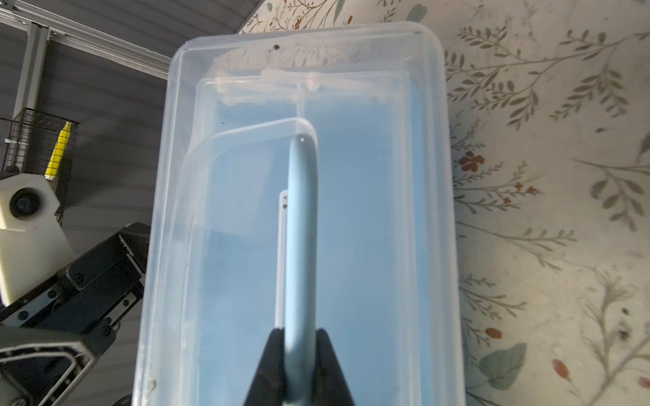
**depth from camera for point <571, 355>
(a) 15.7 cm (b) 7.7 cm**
a

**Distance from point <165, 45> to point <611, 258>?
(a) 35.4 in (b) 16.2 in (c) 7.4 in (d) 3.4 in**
a

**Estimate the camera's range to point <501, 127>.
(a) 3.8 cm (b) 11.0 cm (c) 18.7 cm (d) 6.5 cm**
c

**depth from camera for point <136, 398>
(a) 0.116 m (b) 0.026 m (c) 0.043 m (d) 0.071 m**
a

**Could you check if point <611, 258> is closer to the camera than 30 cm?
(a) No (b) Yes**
b

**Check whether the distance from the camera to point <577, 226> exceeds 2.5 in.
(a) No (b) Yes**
b

